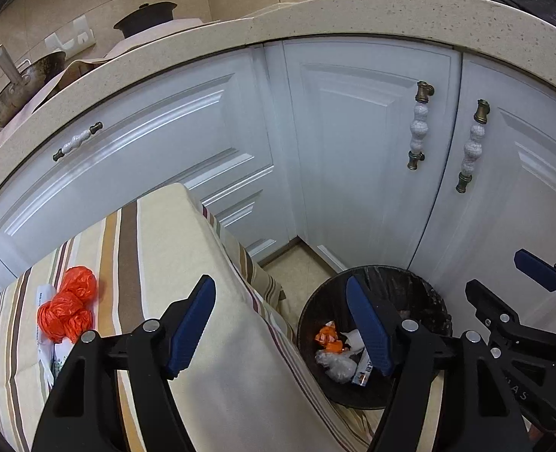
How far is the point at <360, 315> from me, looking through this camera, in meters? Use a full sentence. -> The range from the camera to the point at <360, 315> is 0.096 meters.
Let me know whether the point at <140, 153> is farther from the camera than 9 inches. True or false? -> true
